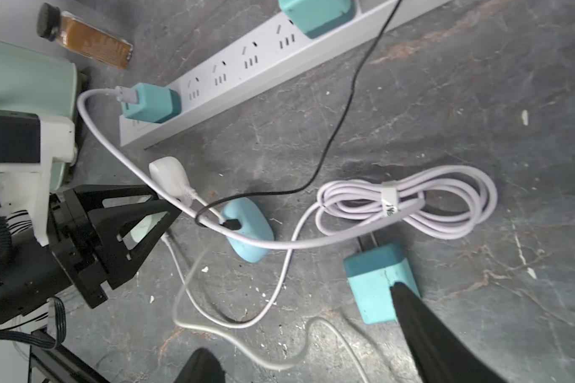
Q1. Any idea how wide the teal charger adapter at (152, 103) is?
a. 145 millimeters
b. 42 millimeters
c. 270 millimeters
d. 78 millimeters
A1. b.

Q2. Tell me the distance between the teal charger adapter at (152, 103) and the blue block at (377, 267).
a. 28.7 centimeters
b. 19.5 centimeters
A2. a.

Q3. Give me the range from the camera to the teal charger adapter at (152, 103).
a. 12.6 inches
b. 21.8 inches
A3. a.

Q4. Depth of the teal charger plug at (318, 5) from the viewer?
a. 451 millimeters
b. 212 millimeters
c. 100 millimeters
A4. b.

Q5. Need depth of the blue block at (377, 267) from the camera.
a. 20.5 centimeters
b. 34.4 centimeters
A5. a.

